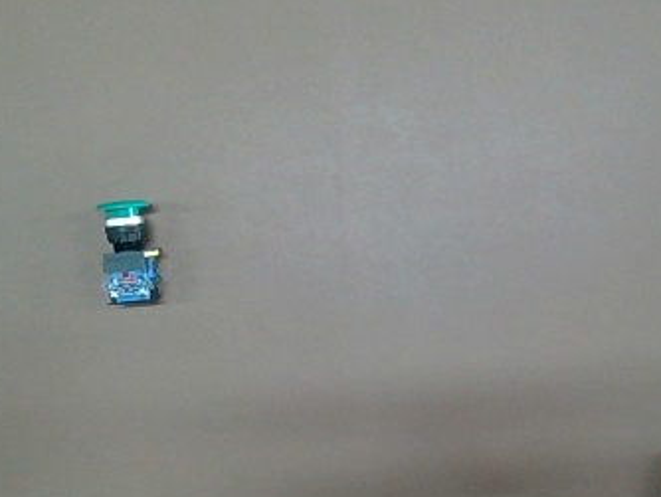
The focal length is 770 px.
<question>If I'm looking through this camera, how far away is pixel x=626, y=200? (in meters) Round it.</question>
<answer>0.58</answer>
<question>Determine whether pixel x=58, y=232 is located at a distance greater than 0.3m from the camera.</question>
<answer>Yes</answer>
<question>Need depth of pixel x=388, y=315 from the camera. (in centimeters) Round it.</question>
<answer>61</answer>
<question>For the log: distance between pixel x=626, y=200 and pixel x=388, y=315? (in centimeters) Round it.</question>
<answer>21</answer>
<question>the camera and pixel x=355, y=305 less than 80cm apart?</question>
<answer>Yes</answer>
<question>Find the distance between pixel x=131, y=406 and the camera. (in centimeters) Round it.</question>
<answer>63</answer>
